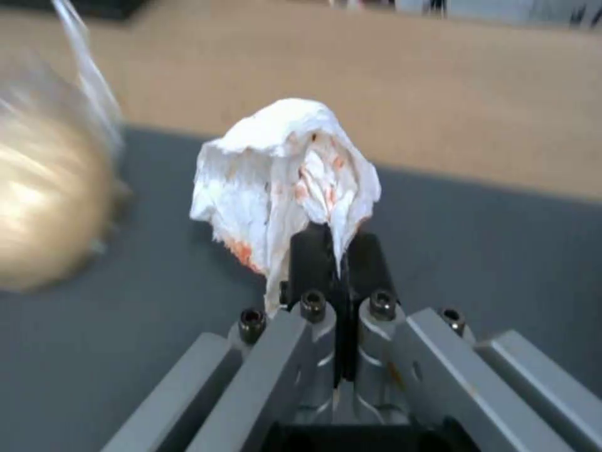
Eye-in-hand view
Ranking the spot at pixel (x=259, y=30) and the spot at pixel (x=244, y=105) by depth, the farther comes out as the spot at pixel (x=259, y=30).
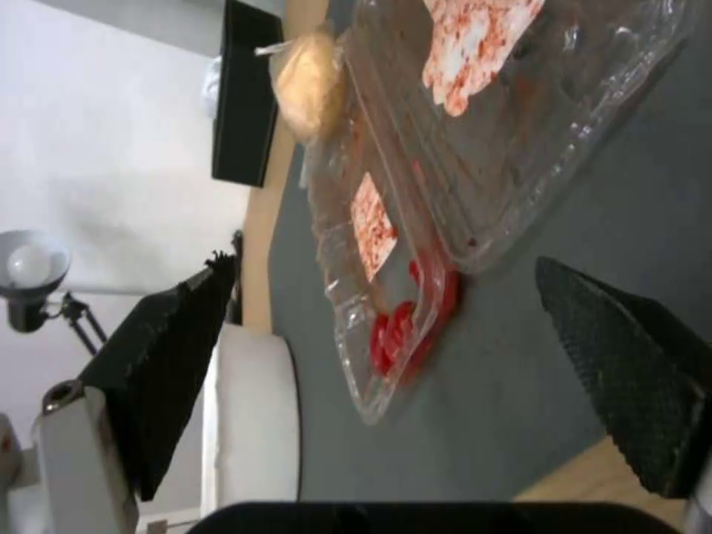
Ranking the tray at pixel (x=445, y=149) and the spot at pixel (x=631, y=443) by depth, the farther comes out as the tray at pixel (x=445, y=149).
